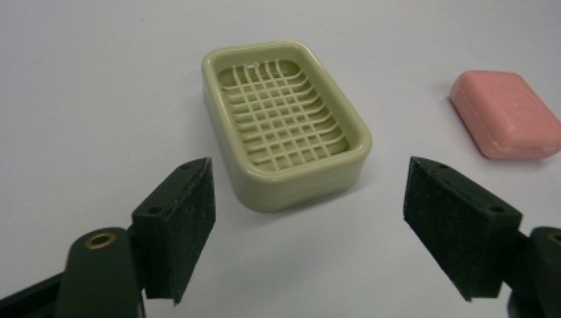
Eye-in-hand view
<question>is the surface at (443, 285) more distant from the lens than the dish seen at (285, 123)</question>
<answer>No.</answer>
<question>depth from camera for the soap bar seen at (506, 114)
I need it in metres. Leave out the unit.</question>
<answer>0.206</answer>
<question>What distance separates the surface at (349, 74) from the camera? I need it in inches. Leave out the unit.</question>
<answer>10.3</answer>
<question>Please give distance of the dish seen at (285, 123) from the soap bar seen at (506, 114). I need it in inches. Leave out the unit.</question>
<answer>6.3</answer>
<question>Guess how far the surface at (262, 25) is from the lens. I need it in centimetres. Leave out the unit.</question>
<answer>29.6</answer>
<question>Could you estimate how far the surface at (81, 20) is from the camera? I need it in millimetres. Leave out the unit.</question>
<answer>272</answer>
